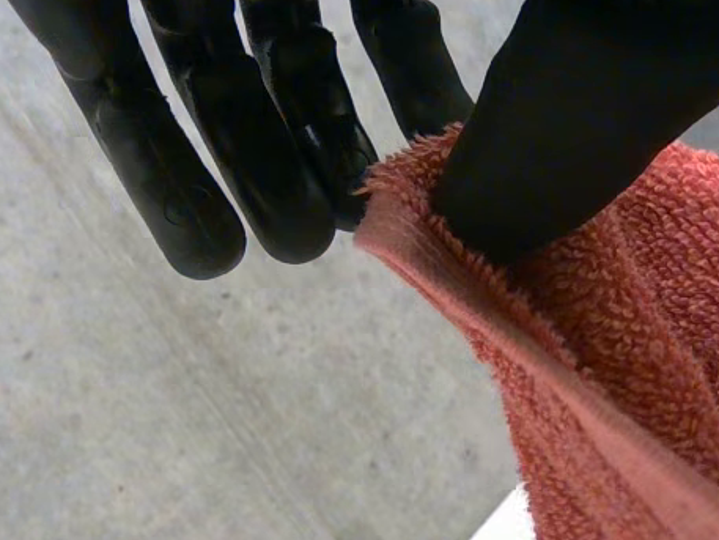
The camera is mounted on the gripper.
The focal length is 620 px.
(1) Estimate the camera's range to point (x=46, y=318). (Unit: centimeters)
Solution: 66.6 cm
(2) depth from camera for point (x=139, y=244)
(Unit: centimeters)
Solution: 72.6 cm
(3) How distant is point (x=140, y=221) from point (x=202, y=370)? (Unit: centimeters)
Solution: 19.2 cm
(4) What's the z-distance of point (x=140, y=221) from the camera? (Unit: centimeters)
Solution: 73.4 cm
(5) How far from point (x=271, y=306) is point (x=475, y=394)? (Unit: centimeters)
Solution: 30.3 cm
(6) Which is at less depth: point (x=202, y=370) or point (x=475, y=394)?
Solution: point (x=202, y=370)
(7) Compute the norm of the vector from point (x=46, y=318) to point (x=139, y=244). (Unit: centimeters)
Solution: 12.9 cm
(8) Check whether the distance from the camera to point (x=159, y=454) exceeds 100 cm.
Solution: no
